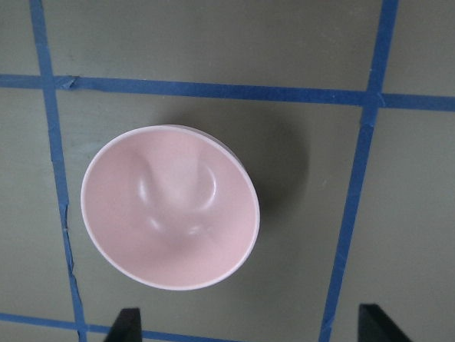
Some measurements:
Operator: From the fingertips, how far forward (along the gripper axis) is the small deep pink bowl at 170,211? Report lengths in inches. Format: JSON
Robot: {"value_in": 5.1}
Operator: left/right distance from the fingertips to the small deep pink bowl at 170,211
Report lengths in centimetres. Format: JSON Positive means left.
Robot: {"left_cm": 5.4}
